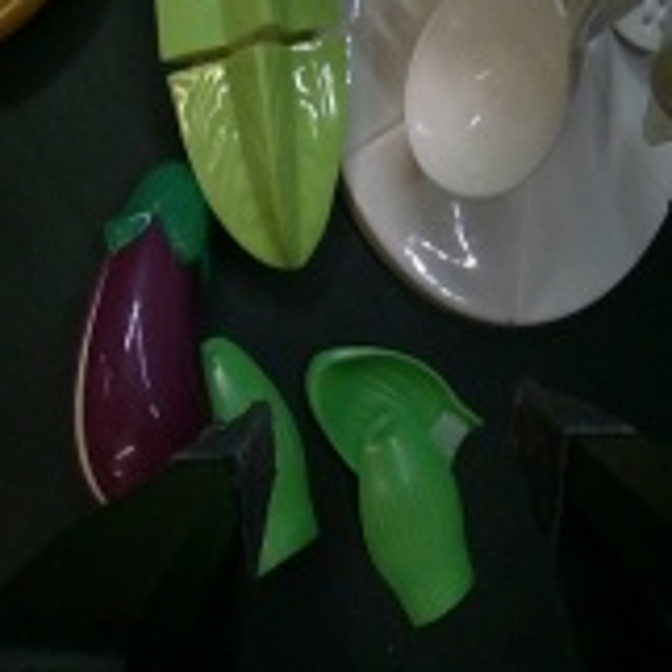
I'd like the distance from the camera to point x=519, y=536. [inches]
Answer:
around 9.1 in
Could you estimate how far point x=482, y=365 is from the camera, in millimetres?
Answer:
around 228 mm
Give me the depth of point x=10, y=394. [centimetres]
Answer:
around 19.9 cm
